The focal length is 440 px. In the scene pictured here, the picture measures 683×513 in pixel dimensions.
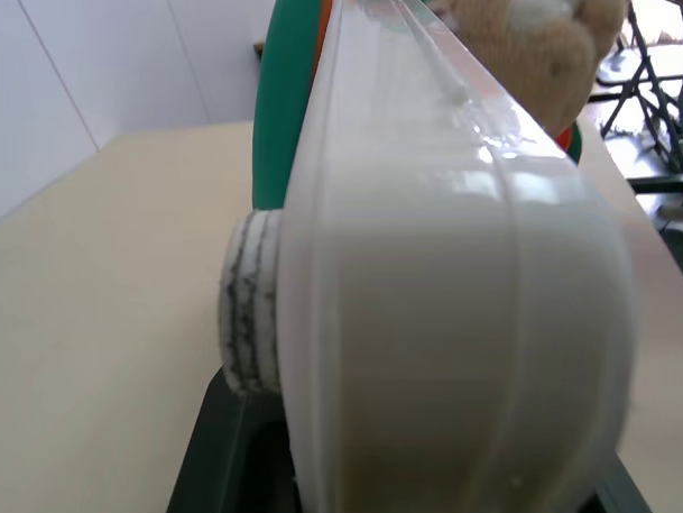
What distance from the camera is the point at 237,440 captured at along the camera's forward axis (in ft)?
0.197

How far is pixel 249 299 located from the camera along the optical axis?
0.052 metres

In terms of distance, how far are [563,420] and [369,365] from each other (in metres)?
0.025

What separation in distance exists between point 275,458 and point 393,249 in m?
0.035

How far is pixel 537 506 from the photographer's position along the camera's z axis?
0.058 meters

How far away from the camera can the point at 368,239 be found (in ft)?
0.158

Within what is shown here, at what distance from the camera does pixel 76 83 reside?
636 mm

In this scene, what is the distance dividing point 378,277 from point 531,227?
0.018 m

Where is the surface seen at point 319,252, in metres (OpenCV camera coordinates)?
(-0.002, 0.000, 0.049)

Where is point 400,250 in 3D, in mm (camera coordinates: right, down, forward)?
(6, -1, 48)

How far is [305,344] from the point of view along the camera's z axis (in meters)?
0.049

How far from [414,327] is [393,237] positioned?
1.0cm

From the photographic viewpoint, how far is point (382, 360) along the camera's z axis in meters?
0.048

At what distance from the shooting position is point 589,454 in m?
0.054

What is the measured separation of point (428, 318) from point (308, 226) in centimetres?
1.7

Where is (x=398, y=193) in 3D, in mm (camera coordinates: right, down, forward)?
(6, -7, 50)

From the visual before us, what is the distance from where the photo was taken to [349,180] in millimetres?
52

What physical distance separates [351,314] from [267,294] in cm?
1.1
